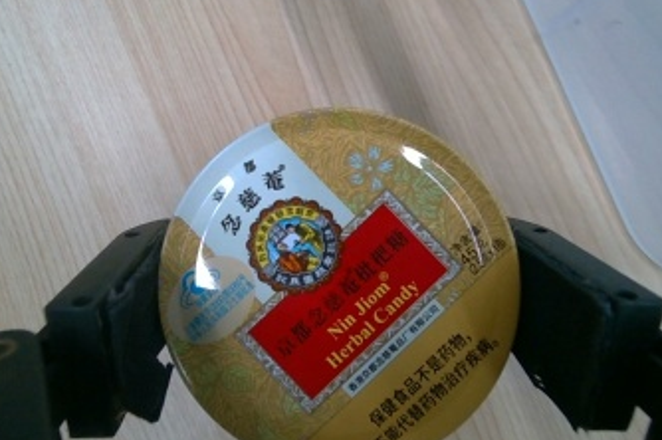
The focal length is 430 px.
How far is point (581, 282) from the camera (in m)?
0.068
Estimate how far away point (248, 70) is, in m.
0.133
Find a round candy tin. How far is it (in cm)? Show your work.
Position in the image: (339, 288)
Endpoints: (161, 278), (518, 278)
Apparent span = 518 − 161 = 357 px
True span ≈ 6.7 cm
Depth = focal length × true span / apparent span = 430 × 6.7 / 357 = 8.1 cm
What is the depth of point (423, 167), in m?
0.079
